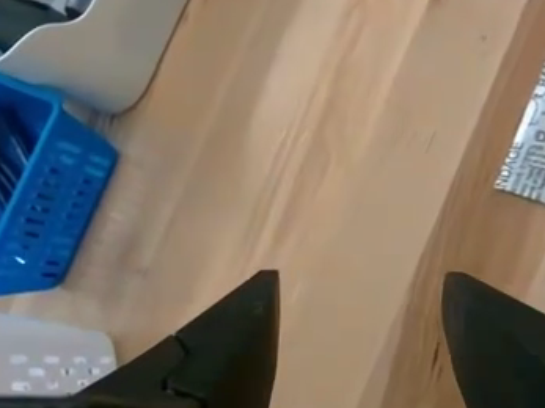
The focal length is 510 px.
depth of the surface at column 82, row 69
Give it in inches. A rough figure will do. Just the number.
11
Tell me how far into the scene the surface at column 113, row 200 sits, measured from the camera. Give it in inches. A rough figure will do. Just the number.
12
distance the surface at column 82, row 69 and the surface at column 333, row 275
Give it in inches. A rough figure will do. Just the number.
7
